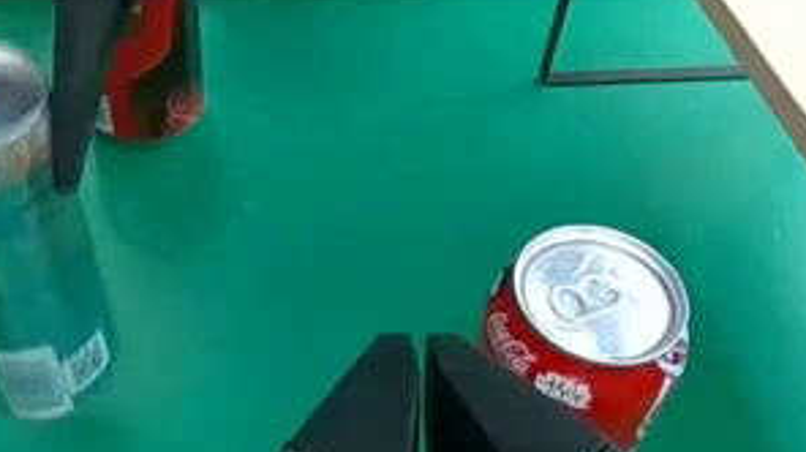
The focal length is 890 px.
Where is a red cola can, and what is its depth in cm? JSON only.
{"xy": [153, 93], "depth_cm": 45.0}
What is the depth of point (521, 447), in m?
0.074
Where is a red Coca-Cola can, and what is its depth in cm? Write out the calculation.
Location: (589, 300)
Endpoints: (513, 263), (679, 377)
Size in pixels = √((679 - 513)² + (377 - 263)²) = 201 px
Real size ≈ 6.0 cm
Depth = focal length · real size / size in pixels = 890 · 6.0 / 201 = 26.6 cm
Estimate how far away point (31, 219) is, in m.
0.259
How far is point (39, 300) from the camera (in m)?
0.278
